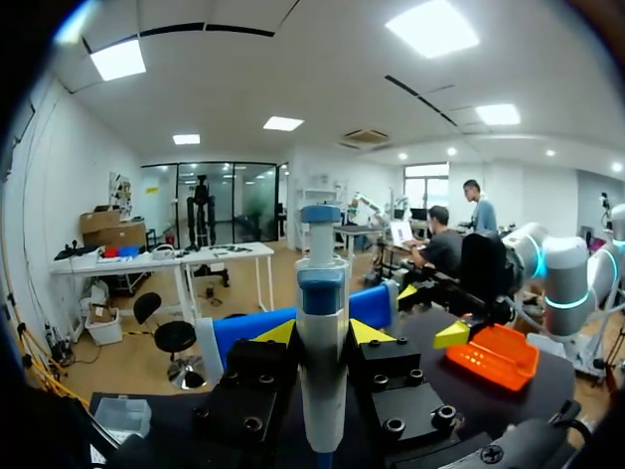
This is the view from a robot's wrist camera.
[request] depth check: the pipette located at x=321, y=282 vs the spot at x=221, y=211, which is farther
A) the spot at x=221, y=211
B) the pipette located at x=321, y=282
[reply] A)
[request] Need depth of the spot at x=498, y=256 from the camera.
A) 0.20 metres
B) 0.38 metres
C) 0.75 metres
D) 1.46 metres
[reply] A)
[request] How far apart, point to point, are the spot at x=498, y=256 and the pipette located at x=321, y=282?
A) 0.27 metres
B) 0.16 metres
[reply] A)
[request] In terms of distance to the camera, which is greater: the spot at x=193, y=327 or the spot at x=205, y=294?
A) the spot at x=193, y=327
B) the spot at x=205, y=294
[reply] B)
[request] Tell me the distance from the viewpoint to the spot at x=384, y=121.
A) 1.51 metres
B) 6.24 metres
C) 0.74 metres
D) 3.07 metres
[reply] D)
